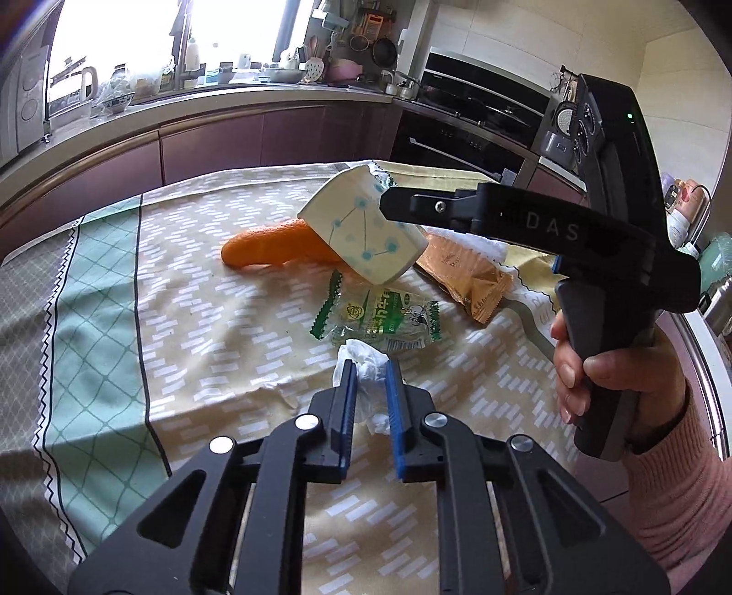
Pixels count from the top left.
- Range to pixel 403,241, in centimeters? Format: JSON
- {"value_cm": 18.7}
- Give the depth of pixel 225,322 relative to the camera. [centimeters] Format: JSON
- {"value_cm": 16.2}
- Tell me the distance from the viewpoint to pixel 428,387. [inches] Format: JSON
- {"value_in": 6.3}
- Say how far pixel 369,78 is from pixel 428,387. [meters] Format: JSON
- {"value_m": 2.105}
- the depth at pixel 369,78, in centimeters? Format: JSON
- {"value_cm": 154.8}
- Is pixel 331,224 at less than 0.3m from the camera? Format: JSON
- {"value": true}
